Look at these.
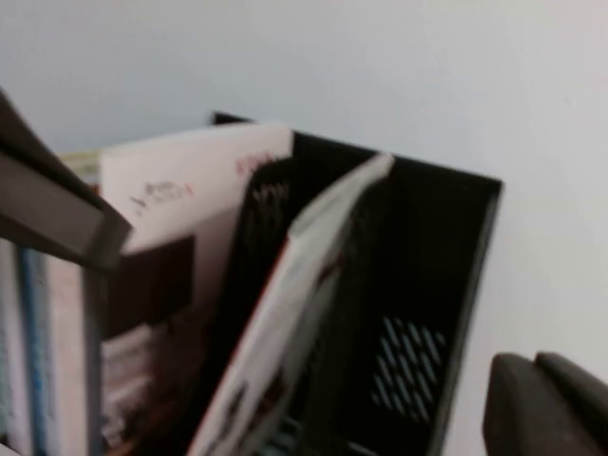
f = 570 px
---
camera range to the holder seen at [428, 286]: 45.1 cm
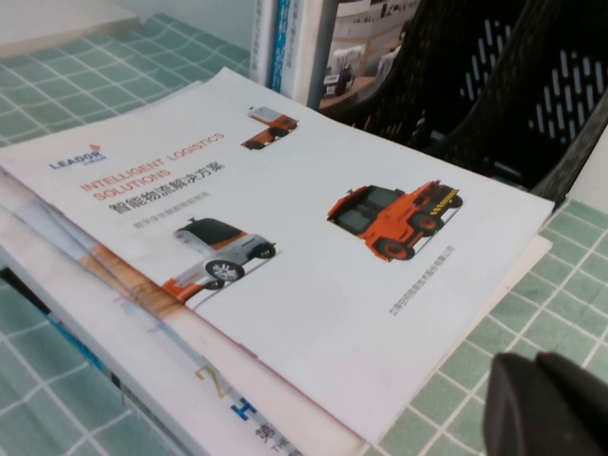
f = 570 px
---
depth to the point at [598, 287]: 49.3 cm
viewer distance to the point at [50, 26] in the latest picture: 71.4 cm
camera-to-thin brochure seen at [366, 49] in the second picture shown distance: 52.4 cm
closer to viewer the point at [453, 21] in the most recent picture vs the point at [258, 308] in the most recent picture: the point at [258, 308] in the most recent picture
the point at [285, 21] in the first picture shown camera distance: 45.6 cm
